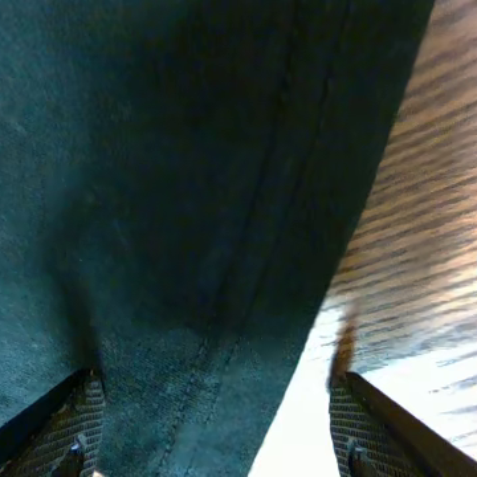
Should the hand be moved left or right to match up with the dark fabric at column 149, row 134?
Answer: Left.
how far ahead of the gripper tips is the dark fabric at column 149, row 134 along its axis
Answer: 0.2in.
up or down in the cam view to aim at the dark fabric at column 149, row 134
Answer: Up.
